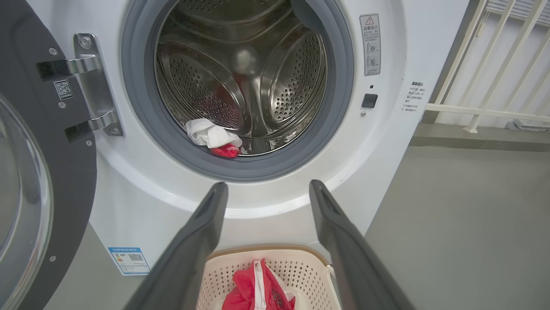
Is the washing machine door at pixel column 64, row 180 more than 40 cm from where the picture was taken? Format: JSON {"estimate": false}
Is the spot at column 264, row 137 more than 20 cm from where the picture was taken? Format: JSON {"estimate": true}
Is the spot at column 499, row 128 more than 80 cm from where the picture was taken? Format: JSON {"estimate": true}
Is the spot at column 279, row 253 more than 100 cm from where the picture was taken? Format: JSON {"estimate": false}
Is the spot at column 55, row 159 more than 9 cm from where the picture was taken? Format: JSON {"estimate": true}
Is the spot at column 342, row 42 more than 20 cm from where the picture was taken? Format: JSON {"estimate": true}
